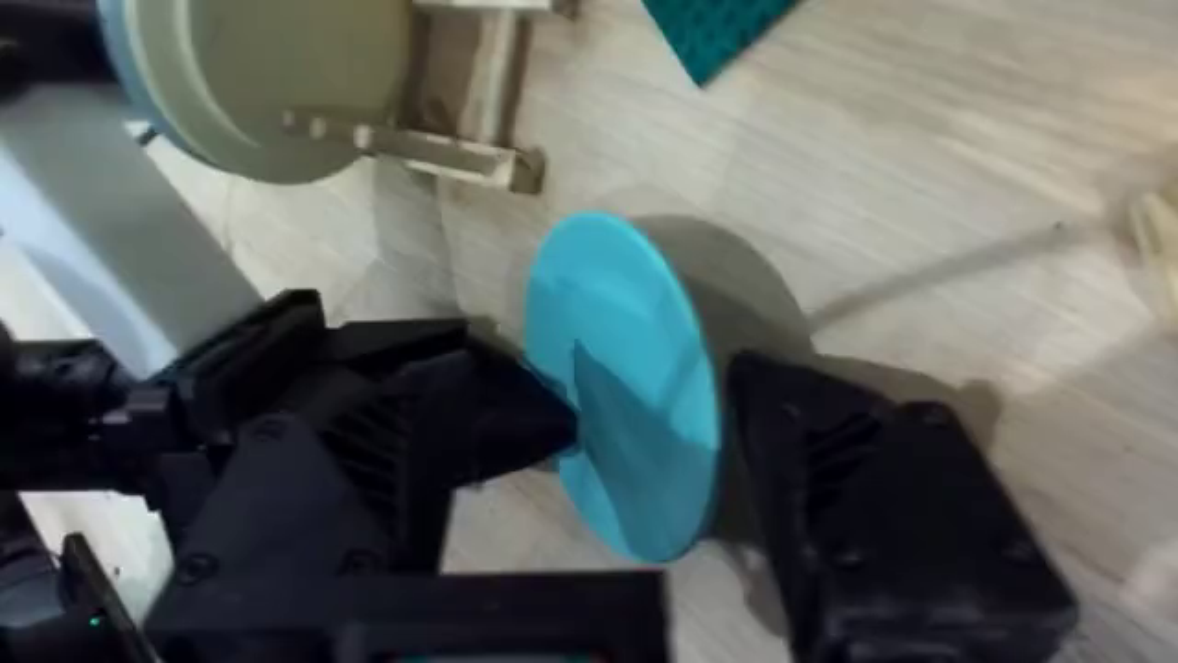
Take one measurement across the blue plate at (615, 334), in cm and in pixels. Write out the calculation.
True span ≈ 11.2 cm
Edge pixels: (579, 214), (674, 556)
Span in the image = √((674 - 579)² + (556 - 214)²) = 355 px
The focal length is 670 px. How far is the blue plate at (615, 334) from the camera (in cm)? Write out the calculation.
Distance = focal length × true span / span in the image = 670 × 11.2 / 355 = 21.1 cm
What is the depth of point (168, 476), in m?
0.214
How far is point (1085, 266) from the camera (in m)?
0.167
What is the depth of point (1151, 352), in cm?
16.0
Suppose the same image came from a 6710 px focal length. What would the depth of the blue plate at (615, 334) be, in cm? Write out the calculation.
Distance = focal length × true span / span in the image = 6710 × 11.2 / 355 = 211.7 cm
